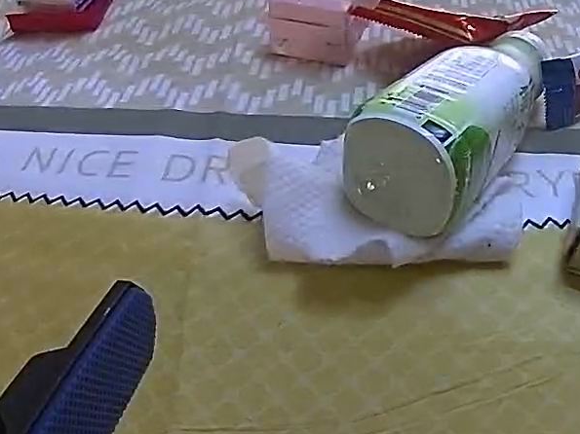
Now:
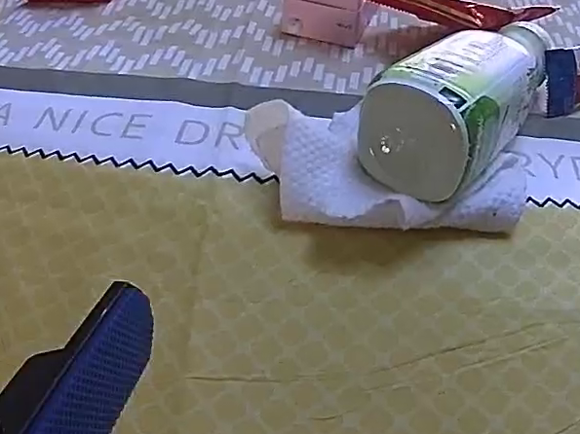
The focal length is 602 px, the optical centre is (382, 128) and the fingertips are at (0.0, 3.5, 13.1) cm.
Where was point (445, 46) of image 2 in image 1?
[433, 68]
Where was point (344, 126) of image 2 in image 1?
[331, 157]
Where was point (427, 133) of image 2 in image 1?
[413, 167]
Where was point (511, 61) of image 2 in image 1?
[500, 82]
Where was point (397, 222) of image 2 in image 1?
[386, 260]
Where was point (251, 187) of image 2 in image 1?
[237, 225]
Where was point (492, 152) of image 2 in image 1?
[486, 176]
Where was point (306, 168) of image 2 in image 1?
[290, 207]
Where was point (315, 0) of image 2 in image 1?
[300, 19]
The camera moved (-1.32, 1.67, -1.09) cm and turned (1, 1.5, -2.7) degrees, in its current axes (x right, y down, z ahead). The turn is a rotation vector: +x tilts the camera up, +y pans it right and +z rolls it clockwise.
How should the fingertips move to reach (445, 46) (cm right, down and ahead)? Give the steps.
Match in image 1: (433, 68)
Lens distortion: small
With the camera's turn undone = (433, 68) rotated by (-1, -1.5, 2.7) degrees = (420, 81)
Shift in y = 81 - 46 = 35 px
Pixels from centre = 81 - 128 = -47 px
Depth = (focal length · move down - pixels from centre · move ahead) / shift = (602 · 1.67 - (-47) · (-1.09)) / 35 = (1005.34 - 51.23) / 35 = 954.11 / 35 = 27.3 cm
Right of the camera = (x - centre x) · depth / focal length = (445 - 382) · 27.3 / 602 = 2.9 cm
Down from the camera = (y - centre y) · depth / focal length = (46 - 128) · 27.3 / 602 = -3.7 cm
From the fingertips = (right, down, depth) - fingertips = (2.9, -3.7, 27.3) - (0.0, 3.5, 13.1) = (2.9, -7.2, 14.2) cm
Is that point where the fingertips would close? no
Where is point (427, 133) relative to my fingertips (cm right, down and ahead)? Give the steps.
Match in image 1: (413, 167)
Lens distortion: small
With the camera's turn undone = (413, 167) rotated by (-1, -1.5, 2.7) degrees = (395, 179)
Shift in y = 179 - 133 = 46 px
Pixels from centre = 179 - 128 = 51 px
Depth = (focal length · move down - pixels from centre · move ahead) / shift = (602 · 1.67 - 51 · (-1.09)) / 46 = (1005.34 - (-55.59)) / 46 = 1060.93 / 46 = 23.1 cm
Right of the camera = (x - centre x) · depth / focal length = (427 - 382) · 23.1 / 602 = 1.7 cm
Down from the camera = (y - centre y) · depth / focal length = (133 - 128) · 23.1 / 602 = 0.2 cm
From the fingertips = (right, down, depth) - fingertips = (1.7, 0.2, 23.1) - (0.0, 3.5, 13.1) = (1.7, -3.3, 10.0) cm
Is that point where the fingertips would close? no
